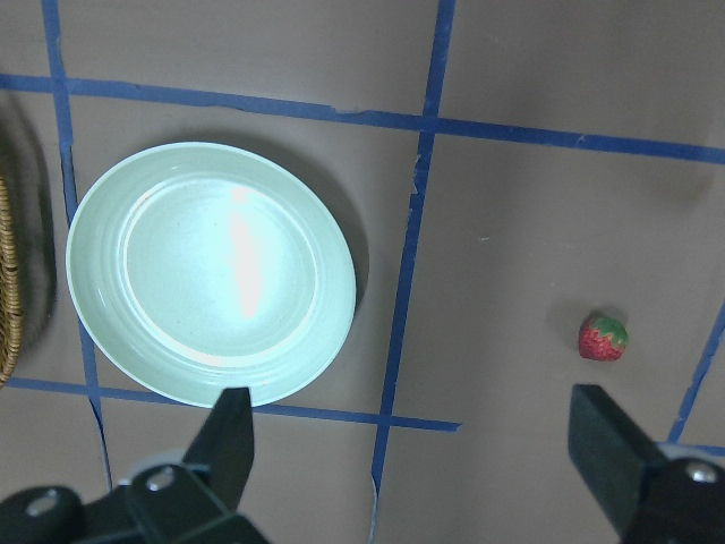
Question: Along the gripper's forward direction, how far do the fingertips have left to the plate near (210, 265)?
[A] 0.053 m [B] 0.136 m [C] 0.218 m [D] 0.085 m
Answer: [C]

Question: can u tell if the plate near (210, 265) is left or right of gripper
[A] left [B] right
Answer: [A]

